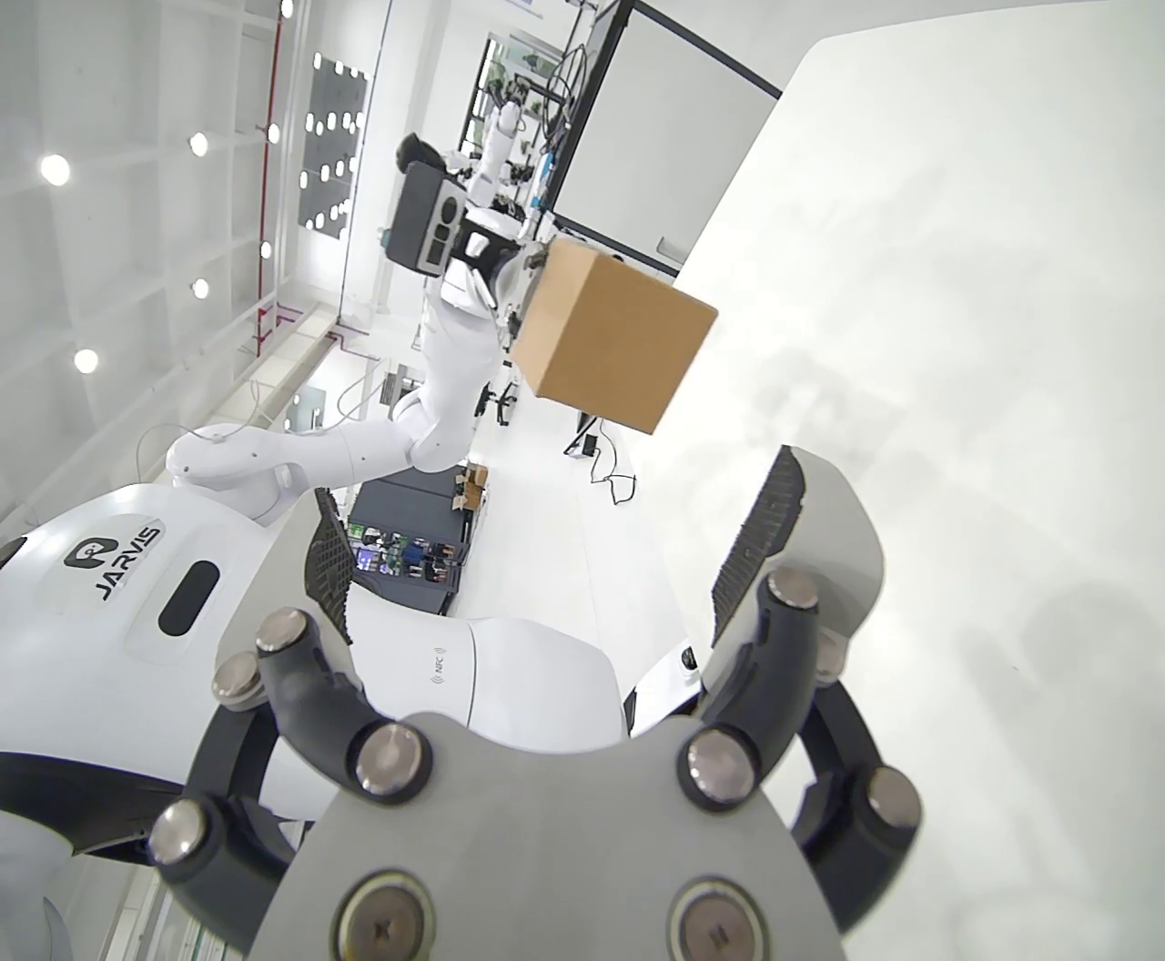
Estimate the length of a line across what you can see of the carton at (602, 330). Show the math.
Physical size: about 8.2 cm
Edges: (563, 404), (636, 267)
Apparent size = sqrt((636 - 563)^2 + (404 - 267)^2) = 155 px
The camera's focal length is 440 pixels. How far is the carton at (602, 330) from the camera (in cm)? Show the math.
Depth = focal length * physical size / apparent size = 440 * 8.2 / 155 = 23.3 cm
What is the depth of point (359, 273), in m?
5.99
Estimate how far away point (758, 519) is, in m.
0.10
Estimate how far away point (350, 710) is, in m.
0.07
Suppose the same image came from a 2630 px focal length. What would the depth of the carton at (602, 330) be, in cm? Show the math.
Depth = focal length * physical size / apparent size = 2630 * 8.2 / 155 = 139.1 cm
